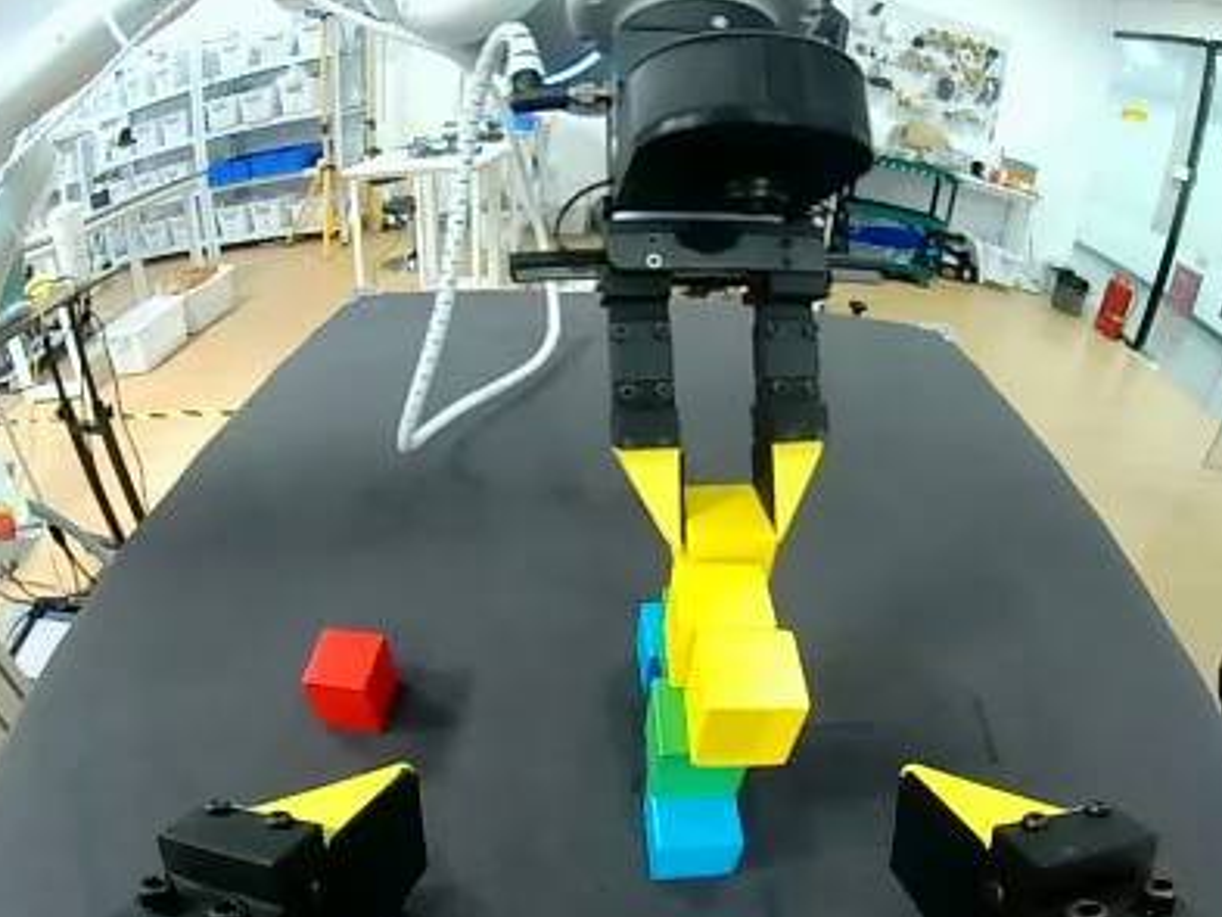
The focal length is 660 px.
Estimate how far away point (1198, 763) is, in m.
0.26
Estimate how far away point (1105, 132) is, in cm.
339.6
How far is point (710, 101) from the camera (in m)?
0.14
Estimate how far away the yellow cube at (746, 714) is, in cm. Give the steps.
Actual size ~ 4.1 cm
Endpoints: (746, 629), (746, 766)
Apparent size = 766 - 629 = 137 px
Depth = focal length * actual size / apparent size = 660 * 4.1 / 137 = 19.8 cm
